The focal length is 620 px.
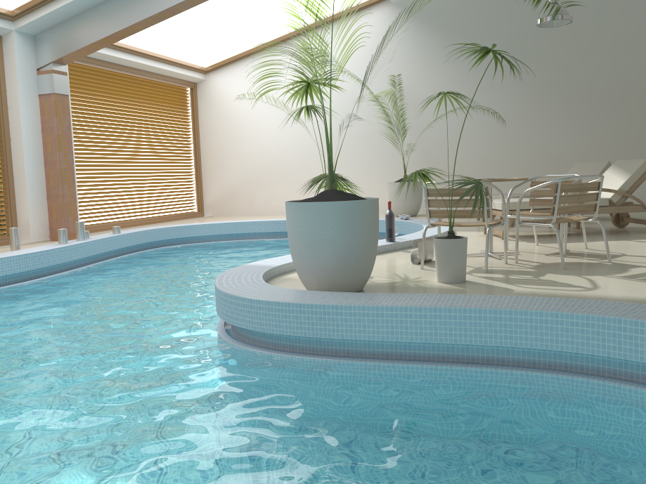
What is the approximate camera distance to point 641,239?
6712mm

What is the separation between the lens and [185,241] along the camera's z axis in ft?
35.1

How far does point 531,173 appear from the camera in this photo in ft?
38.5

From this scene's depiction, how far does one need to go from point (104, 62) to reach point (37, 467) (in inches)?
388

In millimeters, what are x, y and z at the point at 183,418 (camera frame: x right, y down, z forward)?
(-636, 802, 2842)

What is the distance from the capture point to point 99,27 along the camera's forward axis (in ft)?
28.7

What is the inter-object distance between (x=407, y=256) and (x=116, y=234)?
4901 mm

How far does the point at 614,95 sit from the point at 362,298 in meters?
9.40

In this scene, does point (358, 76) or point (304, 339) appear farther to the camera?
point (358, 76)

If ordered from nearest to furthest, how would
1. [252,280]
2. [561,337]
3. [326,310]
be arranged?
[561,337]
[326,310]
[252,280]

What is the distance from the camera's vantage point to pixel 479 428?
260cm

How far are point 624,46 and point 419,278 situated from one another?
8.56 meters

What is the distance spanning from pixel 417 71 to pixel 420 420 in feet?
34.3

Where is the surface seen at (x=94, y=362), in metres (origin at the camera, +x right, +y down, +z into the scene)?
(-1.39, 0.73, 3.80)

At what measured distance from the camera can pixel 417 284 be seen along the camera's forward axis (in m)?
4.56

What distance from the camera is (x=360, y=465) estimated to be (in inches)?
91.3

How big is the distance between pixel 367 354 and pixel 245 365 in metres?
0.71

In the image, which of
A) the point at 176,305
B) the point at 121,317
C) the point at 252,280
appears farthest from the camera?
the point at 176,305

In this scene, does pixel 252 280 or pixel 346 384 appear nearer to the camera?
pixel 346 384

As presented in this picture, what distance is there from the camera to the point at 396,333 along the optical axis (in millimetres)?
3492

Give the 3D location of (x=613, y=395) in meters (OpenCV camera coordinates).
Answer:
(1.35, 0.71, 2.91)

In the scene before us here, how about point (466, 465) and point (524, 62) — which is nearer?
point (466, 465)

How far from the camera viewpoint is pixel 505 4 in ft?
37.9
